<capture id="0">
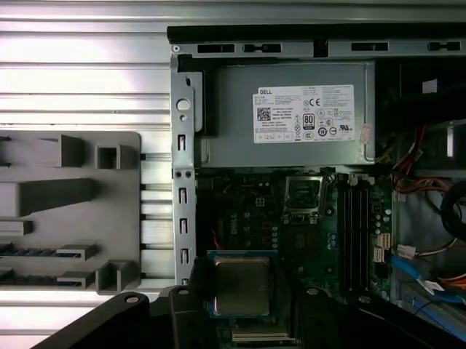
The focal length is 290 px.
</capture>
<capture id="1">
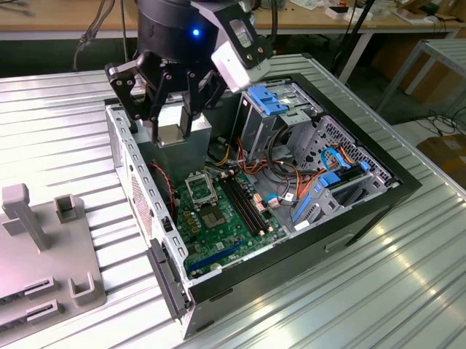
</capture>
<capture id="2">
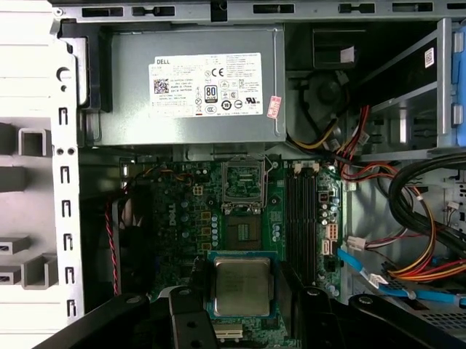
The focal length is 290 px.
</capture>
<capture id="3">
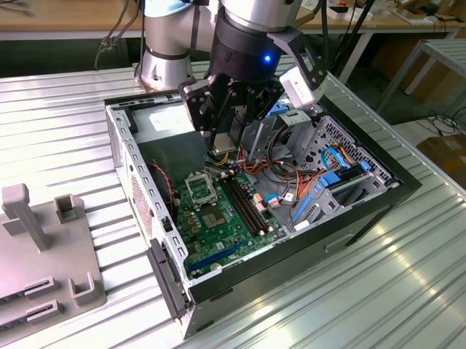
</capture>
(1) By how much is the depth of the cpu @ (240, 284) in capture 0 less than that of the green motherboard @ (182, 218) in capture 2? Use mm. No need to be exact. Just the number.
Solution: 186
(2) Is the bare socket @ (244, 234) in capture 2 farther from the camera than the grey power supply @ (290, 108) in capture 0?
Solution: Yes
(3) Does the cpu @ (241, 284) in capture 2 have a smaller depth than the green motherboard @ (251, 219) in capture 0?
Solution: Yes
